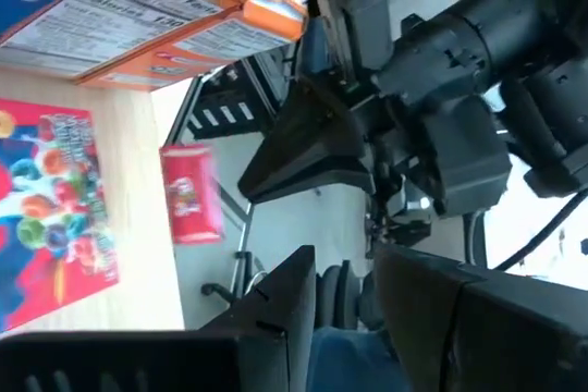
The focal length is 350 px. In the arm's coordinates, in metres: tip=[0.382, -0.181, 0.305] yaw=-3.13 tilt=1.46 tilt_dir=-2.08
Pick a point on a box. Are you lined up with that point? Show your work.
Box: pixel (256, 26)
Going straight down, the gripper lands: left of the picture
Offset right in the picture ≈ -0.043 m, after correcting for the viewing angle (in raw pixels, the point is right of the landing spot)
Offset up in the picture ≈ 0.079 m
Picture right, in the arm's axes = (cos(yaw), sin(yaw)) = (cos(-3.13), sin(-3.13)) = (-1.000, -0.012)
Picture up, in the arm's axes = (-sin(yaw), cos(yaw)) = (0.012, -1.000)
Move = offset right · picture right + offset up · picture up = -0.043 · (-1.000, -0.012) + 0.079 · (0.012, -1.000) = (0.044, -0.078) m
Target = tip + move = (0.382, -0.181) + (0.044, -0.078) = (0.426, -0.259) m
Length of the move = √(0.044² + (-0.078)²) = 0.090 m
Lined up (within 0.02 m)? 0.090 ≥ 0.02, so no
